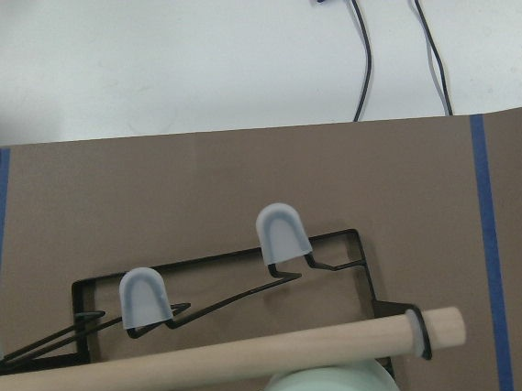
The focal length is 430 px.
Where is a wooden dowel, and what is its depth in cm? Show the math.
Pixel: (228, 361)
Opposite edges: (202, 347), (208, 384)
Span in pixels = √((208 - 202)² + (384 - 347)²) = 37 px
Physical span ≈ 1.3 cm
Depth = focal length × physical span / span in pixels = 430 × 1.3 / 37 = 15.1 cm
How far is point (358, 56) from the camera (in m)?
0.465
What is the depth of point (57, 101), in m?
0.484
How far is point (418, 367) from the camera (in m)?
0.317
